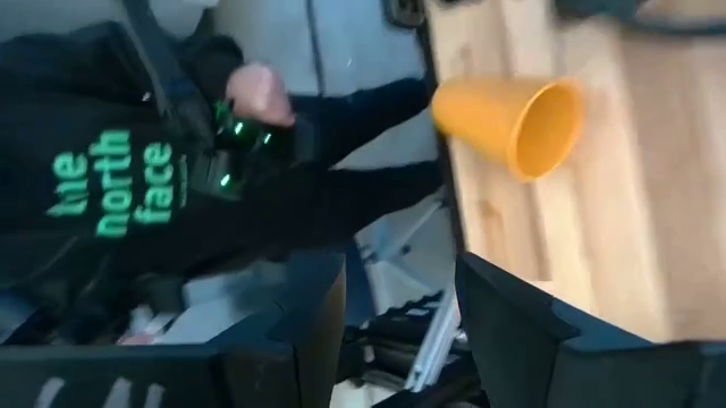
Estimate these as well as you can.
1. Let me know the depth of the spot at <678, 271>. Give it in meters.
0.276 m
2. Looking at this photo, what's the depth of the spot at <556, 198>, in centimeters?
34.3 cm
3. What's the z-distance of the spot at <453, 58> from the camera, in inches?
16.7 in
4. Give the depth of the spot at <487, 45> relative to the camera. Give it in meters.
0.385 m
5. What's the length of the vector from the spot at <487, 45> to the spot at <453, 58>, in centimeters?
4.7 cm
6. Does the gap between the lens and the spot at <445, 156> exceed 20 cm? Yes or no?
yes
